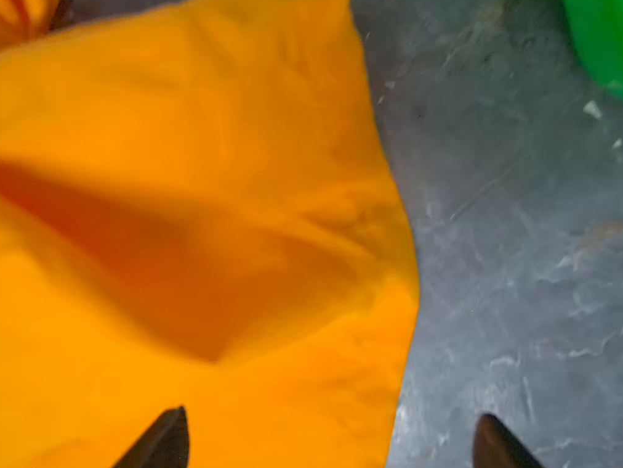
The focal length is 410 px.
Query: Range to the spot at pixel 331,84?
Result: I'd say 16.8 centimetres.
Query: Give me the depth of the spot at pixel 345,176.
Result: Maybe 17.5 centimetres.
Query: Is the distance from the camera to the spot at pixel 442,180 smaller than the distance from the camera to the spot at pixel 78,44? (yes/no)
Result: no
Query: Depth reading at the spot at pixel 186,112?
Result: 15.9 centimetres from the camera.
